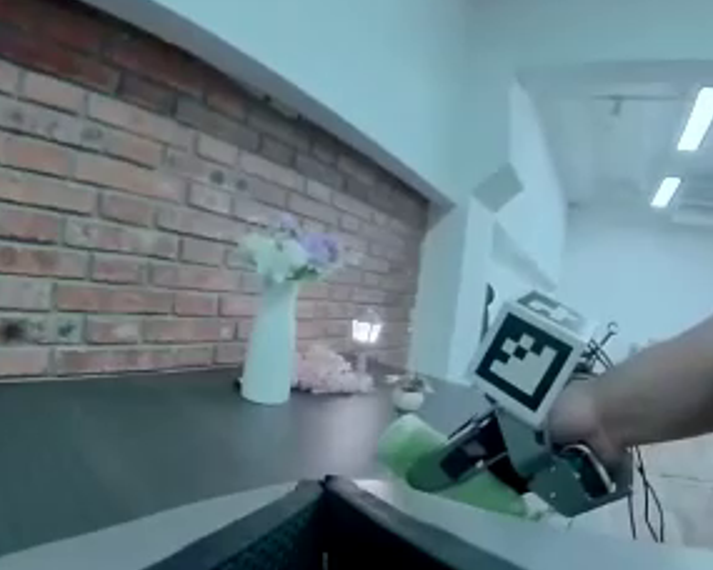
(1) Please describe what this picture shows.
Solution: A person's hand operates a gripping device with a patterned cube attached, near a green object at a dark countertop that holds a pale vase of flowers, a small lit lamp and other decorations.
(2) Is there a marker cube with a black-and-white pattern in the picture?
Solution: Yes, a cube bearing a black-and-white pattern is visible.
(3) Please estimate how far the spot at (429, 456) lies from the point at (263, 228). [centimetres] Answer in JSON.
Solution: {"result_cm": 75}
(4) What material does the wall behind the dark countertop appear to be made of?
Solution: Reddish-brown brick
